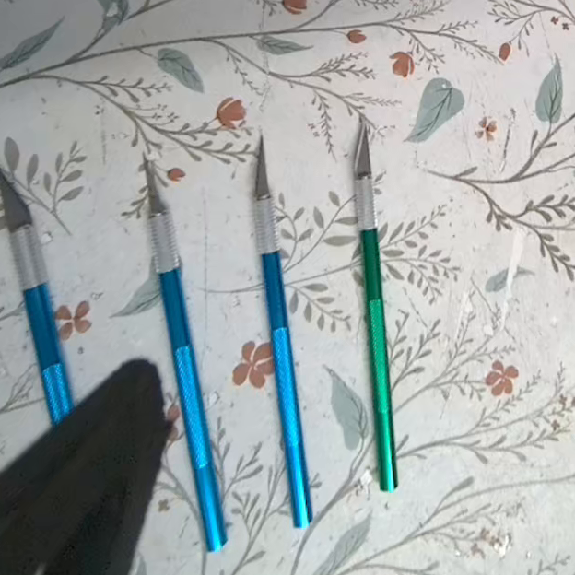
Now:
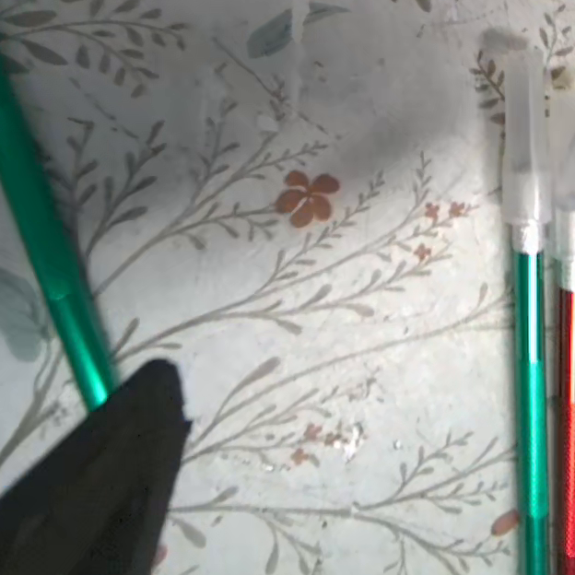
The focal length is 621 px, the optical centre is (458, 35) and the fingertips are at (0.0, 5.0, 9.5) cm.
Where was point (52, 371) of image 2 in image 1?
[361, 459]
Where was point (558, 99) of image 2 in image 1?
out of view
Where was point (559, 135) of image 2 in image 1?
out of view
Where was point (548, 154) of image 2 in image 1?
out of view
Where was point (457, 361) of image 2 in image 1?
[566, 503]
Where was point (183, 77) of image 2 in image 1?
[453, 297]
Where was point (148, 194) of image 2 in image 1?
[426, 360]
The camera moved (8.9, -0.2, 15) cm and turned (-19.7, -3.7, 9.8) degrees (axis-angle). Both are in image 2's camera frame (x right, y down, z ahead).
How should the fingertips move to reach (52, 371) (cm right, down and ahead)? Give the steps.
Match in image 1: (361, 459)
Lens distortion: small
With the camera's turn undone = (361, 459) rotated by (19.7, 3.7, -9.8) degrees = (459, 202)
Disparity in x = 459 − 52 = 407 px
Pixels from centre = 459 − 458 = 1 px
Depth = (focal length × move right − pixels from centre × move ahead) ÷ disparity = (621 × 8.9 − 1 × 15) ÷ 407 = (5526.9 − 15) ÷ 407 = 5511.9 ÷ 407 = 13.5 cm
Right of the camera ≈ -8.8 cm
Down from the camera ≈ 6.8 cm
From the fingertips = (right, down, depth) − fingertips = (-8.8, 6.8, 13.5) − (0.0, 5.0, 9.5) = (-8.8, 1.8, 4.0) cm
Between the fingers? no
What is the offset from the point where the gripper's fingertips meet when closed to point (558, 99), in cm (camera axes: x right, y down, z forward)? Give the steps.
Match in image 1: out of view, so can't triangulate
Estimated depth ≈ 15.9 cm
Right of the camera = (x − centre x) × depth ÷ focal length = (558 − 458) × 15.9 ÷ 621 = 2.6 cm
Down from the camera = (y − centre y) × depth ÷ focal length = (99 − 35) × 15.9 ÷ 621 = 1.6 cm
From the fingertips = (right, down, depth) − fingertips = (2.6, 1.6, 15.9) − (0.0, 5.0, 9.5) = (2.6, -3.4, 6.4) cm
Between the fingers? no
